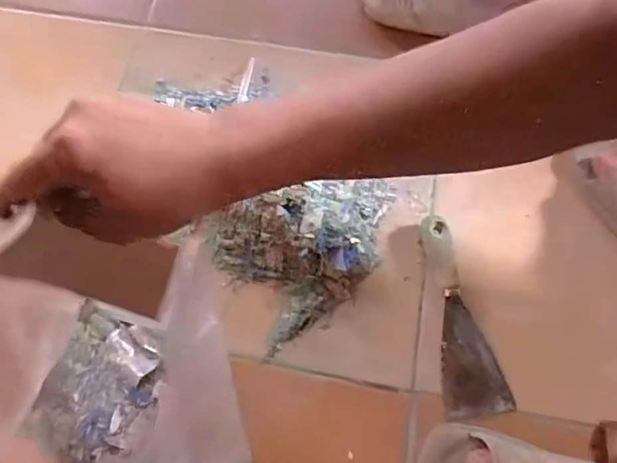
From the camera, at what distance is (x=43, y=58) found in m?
0.652

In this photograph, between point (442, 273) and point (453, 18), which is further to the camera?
point (453, 18)

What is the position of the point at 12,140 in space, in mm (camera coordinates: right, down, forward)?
(-361, -112, 637)

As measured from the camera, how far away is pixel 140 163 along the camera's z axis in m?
0.254

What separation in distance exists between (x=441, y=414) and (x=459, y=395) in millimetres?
26

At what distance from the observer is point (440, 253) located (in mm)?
569

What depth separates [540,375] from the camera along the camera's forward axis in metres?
0.537

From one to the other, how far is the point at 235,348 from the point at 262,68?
348 mm

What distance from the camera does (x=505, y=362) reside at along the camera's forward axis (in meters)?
0.540

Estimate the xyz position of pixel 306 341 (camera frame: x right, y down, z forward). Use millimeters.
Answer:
(-2, 113, 549)

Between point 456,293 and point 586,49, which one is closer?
point 586,49

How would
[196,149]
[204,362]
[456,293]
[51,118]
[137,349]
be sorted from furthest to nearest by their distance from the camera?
[51,118]
[456,293]
[137,349]
[204,362]
[196,149]

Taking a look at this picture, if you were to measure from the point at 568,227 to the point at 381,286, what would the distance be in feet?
0.735

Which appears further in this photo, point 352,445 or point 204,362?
point 352,445

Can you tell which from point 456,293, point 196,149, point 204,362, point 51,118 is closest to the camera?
point 196,149

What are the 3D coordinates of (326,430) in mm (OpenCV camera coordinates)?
(17, 192, 516)

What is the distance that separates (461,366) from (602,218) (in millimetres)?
234

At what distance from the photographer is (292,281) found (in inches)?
22.29

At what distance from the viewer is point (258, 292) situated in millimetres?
567

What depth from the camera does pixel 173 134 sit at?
259 millimetres

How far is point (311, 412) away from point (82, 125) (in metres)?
0.368

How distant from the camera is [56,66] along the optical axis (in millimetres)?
654

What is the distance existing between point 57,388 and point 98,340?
58 mm
